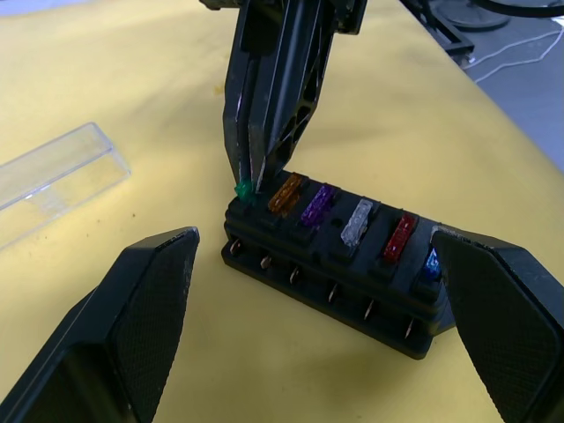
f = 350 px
For this image, determine the depth of the surface at column 396, row 31. I need it in cm. Round it.

29

For this image, determine the depth of the surface at column 378, row 181. I need it in cm. Round it.

18

For this image, determine the depth of the surface at column 298, row 81. I need it in cm. Round it.

12

